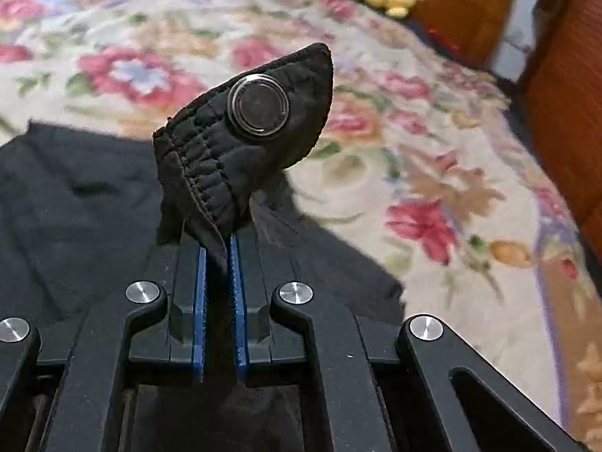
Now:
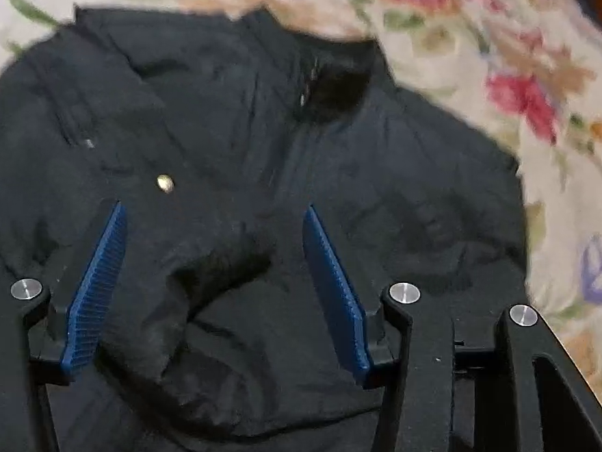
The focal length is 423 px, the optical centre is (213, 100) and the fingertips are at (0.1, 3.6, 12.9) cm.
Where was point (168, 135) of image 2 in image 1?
[99, 252]
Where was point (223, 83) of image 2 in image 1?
[146, 209]
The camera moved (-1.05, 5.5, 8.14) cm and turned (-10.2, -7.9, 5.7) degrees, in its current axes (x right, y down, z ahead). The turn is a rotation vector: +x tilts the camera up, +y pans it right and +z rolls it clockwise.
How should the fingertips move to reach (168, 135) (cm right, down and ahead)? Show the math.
Match in image 1: (99, 252)
Lens distortion: too large to triangulate
Depth ≈ 32.5 cm
Right of the camera = (x - centre x) * depth / focal length = (168 - 213) * 32.5 / 423 = -3.5 cm
Down from the camera = (y - centre y) * depth / focal length = (135 - 100) * 32.5 / 423 = 2.7 cm
From the fingertips = (right, down, depth) - fingertips = (-3.5, 2.7, 32.5) - (0.1, 3.6, 12.9) = (-3.6, -0.9, 19.6) cm
If I closed now, would that point be between the fingertips? no
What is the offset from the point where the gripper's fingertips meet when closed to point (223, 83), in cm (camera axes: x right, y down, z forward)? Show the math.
Match in image 1: (146, 209)
Lens distortion: too large to triangulate
Depth ≈ 38.8 cm
Right of the camera = (x - centre x) * depth / focal length = (223 - 213) * 38.8 / 423 = 0.9 cm
Down from the camera = (y - centre y) * depth / focal length = (83 - 100) * 38.8 / 423 = -1.6 cm
From the fingertips = (right, down, depth) - fingertips = (0.9, -1.6, 38.8) - (0.1, 3.6, 12.9) = (0.8, -5.2, 25.9) cm
If I closed now, would that point be between the fingertips? no
